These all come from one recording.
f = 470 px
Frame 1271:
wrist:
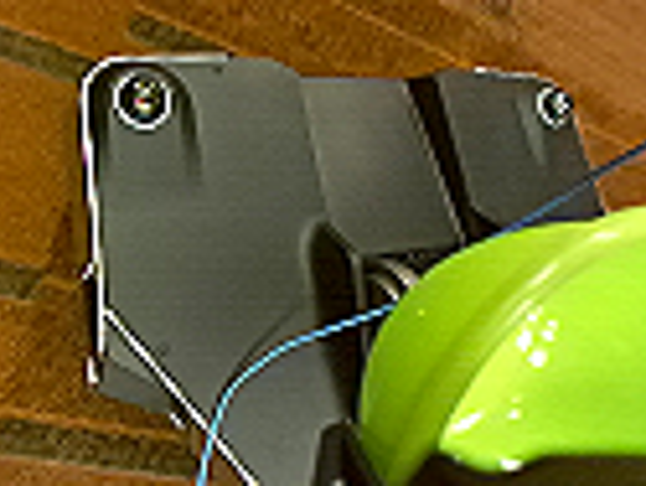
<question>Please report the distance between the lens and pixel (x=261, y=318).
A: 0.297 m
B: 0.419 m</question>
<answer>B</answer>
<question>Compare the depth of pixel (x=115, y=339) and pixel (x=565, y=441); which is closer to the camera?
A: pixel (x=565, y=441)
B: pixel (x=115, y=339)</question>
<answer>A</answer>
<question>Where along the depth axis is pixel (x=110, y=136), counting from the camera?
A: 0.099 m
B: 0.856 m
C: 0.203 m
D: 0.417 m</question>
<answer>D</answer>
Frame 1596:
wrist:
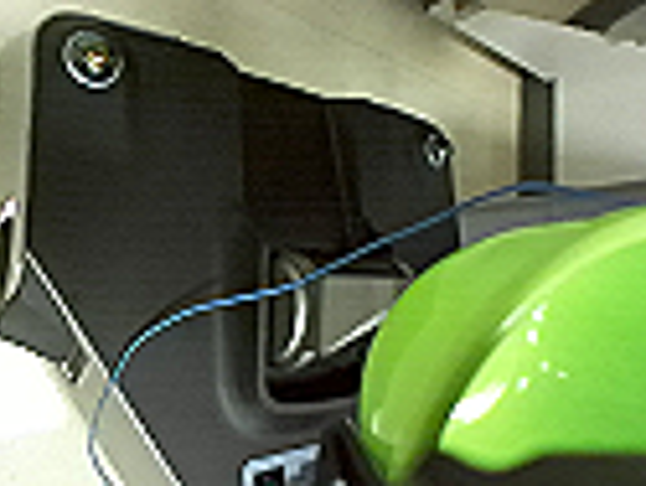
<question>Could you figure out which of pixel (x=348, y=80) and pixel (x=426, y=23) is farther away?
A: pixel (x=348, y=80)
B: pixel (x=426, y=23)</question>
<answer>B</answer>
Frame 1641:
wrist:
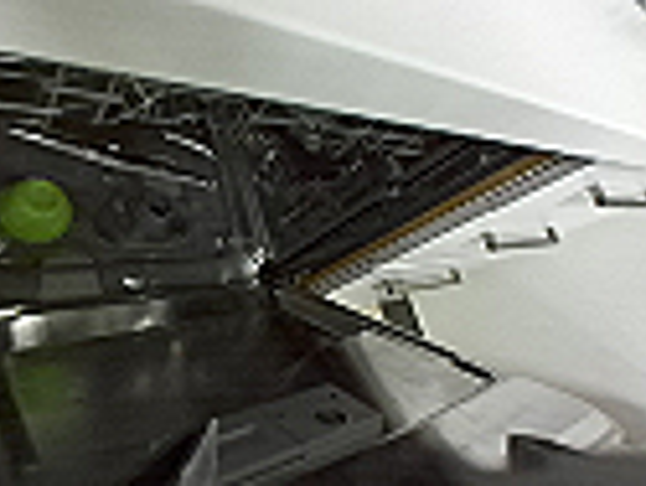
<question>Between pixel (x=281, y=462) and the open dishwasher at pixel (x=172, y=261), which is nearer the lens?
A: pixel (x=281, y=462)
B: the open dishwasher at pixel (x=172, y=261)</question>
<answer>A</answer>
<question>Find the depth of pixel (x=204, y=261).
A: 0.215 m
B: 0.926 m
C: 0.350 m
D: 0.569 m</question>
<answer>B</answer>
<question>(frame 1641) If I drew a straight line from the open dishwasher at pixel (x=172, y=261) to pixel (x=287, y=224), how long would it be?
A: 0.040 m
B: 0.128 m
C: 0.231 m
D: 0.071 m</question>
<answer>C</answer>
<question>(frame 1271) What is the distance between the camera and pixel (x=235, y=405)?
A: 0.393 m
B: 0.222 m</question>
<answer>A</answer>
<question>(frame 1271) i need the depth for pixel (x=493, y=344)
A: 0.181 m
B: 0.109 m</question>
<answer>B</answer>
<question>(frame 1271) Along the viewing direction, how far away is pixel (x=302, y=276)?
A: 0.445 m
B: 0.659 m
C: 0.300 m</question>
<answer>A</answer>
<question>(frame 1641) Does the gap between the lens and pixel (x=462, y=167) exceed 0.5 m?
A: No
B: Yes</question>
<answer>B</answer>
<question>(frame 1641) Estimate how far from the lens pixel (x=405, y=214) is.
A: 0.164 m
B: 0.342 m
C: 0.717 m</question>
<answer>C</answer>
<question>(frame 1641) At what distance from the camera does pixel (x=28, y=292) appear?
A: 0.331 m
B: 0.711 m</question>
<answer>B</answer>
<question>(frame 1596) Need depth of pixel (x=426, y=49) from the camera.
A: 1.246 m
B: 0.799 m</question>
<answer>A</answer>
